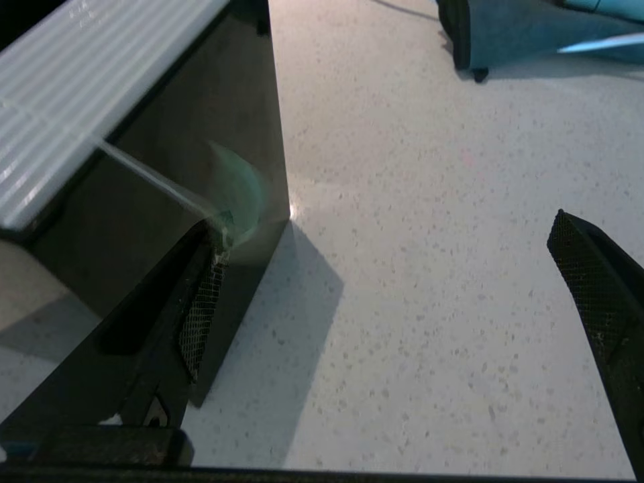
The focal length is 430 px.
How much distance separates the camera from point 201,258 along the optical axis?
10.0cm

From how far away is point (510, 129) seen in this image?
1.089 ft

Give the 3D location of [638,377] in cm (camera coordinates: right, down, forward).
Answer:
(6.1, 2.6, 7.7)

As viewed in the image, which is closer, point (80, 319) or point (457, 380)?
point (80, 319)

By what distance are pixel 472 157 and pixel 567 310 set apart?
131 millimetres

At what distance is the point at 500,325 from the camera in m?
0.240

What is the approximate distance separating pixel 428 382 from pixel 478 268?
8.0cm

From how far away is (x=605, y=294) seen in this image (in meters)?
0.091

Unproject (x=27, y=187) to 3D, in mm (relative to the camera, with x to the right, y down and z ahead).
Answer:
(-69, -13, 107)

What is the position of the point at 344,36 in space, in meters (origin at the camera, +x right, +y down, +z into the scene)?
(0.022, -0.193, 0.405)

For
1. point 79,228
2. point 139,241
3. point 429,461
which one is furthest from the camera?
point 429,461

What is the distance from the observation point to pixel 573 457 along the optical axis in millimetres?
199

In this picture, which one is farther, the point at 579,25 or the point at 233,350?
the point at 579,25

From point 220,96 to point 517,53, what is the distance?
0.306 m

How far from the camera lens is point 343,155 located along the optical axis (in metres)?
0.319

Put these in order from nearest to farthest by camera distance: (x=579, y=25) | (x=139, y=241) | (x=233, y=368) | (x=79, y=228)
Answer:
(x=79, y=228), (x=139, y=241), (x=233, y=368), (x=579, y=25)

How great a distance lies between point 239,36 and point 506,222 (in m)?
0.205

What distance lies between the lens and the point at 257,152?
0.208m

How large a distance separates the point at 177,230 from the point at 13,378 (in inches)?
6.05

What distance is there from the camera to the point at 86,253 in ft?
0.387

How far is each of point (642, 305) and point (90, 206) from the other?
13.0 centimetres

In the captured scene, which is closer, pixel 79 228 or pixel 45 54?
pixel 79 228

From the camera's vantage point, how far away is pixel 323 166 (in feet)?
1.030
